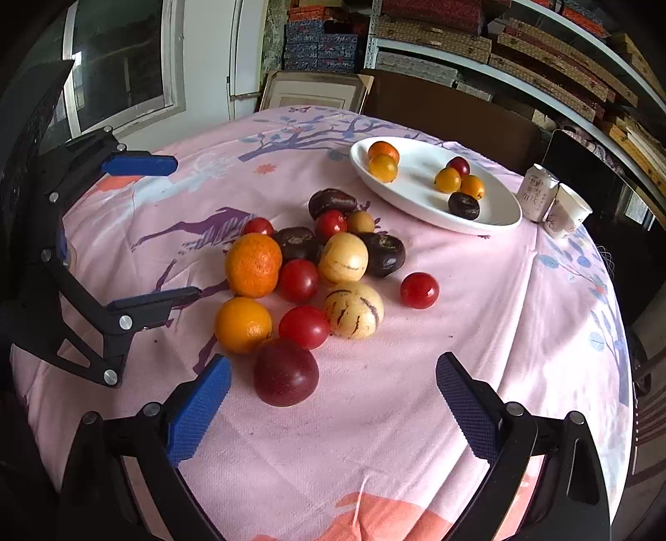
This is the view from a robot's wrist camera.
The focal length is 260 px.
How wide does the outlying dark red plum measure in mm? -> 35
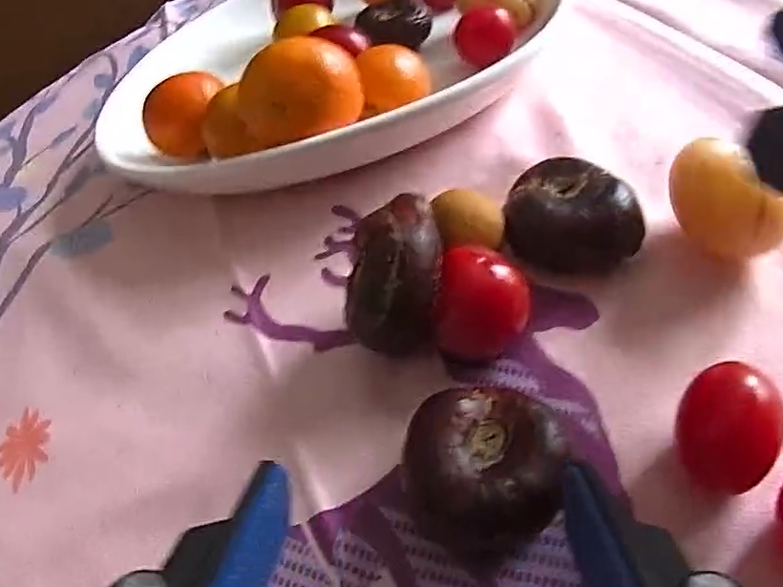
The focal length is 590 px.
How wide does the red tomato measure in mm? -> 26
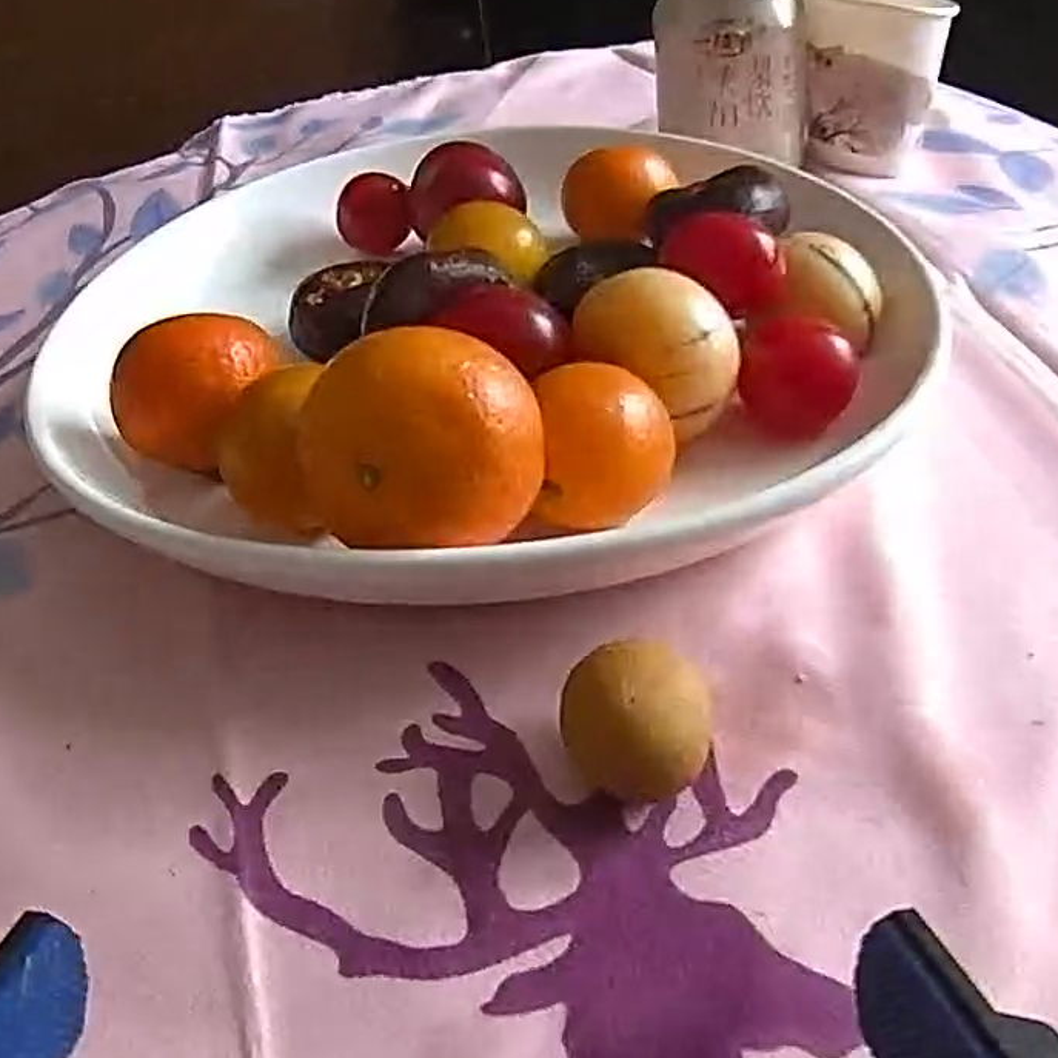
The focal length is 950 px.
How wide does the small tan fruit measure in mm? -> 27
